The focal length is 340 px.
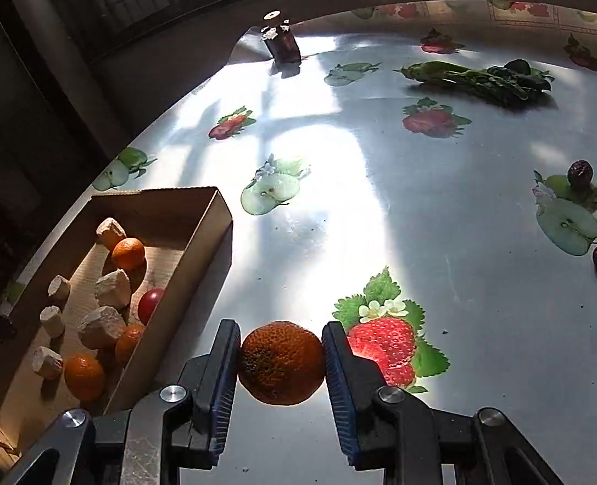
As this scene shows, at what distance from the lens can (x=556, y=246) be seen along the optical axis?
7.32 inches

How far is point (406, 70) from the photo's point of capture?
36.6 cm

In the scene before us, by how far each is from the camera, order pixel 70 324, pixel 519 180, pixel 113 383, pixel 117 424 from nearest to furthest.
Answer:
pixel 117 424, pixel 113 383, pixel 519 180, pixel 70 324

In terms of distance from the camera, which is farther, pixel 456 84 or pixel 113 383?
pixel 456 84

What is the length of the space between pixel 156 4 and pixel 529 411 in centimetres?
208.2

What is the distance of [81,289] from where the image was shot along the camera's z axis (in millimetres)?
293

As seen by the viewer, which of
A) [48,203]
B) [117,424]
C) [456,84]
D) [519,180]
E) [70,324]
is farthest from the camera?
[48,203]

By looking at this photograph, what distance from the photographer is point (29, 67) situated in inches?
46.32

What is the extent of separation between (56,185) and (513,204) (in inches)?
82.68

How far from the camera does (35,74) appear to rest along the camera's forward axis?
3.982 feet

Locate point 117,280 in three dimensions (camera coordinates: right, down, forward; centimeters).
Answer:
(-14.7, 3.2, 24.5)

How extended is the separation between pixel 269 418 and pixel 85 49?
7.036ft

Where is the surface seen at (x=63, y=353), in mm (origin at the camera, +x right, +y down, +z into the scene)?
(-211, 102, 240)

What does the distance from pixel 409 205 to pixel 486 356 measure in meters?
0.128

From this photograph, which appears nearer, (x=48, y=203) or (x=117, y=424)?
(x=117, y=424)

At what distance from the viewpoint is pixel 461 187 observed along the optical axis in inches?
9.67

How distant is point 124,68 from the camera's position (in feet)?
5.019

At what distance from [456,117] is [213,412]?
0.345 meters

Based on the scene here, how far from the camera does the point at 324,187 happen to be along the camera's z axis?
29.0 centimetres

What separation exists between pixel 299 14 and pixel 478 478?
1387mm

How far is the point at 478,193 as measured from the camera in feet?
0.778

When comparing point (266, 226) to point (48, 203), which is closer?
point (266, 226)

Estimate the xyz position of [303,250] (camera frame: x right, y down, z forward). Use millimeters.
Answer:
(4, 6, 251)
